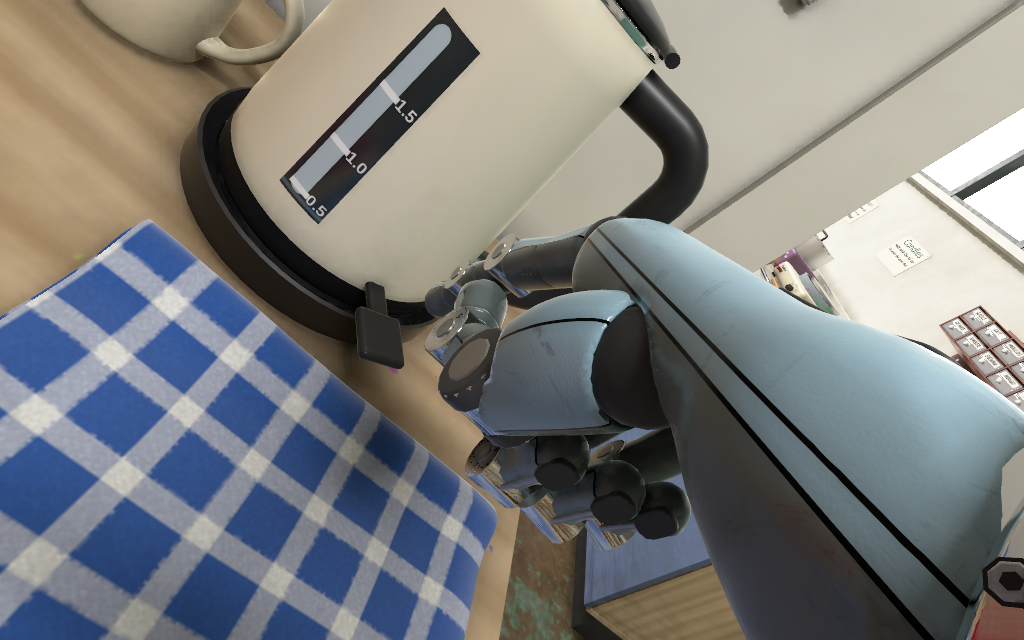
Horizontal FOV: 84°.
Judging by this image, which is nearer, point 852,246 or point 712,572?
point 712,572

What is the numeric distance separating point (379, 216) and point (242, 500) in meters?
0.14

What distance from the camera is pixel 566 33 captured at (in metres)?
0.23

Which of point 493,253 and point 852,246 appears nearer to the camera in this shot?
point 493,253

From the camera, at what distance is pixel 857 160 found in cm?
45.6

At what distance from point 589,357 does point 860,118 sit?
0.45m

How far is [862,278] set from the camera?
2.52 meters

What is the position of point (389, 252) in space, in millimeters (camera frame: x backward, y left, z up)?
(-287, 62, 34)

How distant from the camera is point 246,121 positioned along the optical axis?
0.28 meters

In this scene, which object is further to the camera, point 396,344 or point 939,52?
point 939,52

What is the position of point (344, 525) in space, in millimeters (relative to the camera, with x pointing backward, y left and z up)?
(-252, 74, -91)

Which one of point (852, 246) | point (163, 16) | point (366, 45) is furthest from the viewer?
point (852, 246)

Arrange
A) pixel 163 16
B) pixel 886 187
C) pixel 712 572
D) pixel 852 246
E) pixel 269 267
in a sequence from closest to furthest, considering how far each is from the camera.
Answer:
1. pixel 269 267
2. pixel 163 16
3. pixel 886 187
4. pixel 712 572
5. pixel 852 246

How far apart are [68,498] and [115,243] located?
0.341 ft

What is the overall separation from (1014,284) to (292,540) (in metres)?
2.54

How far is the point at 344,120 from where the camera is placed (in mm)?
254

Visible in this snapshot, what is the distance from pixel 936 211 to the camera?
8.145 feet

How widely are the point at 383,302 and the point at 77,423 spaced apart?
13.8 centimetres

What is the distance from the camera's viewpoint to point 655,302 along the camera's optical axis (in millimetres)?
105

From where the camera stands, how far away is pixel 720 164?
48.5 cm

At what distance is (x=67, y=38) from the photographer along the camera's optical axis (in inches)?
11.37

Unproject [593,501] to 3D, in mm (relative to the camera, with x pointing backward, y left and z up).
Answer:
(-143, -21, -46)

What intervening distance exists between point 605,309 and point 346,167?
7.45 inches
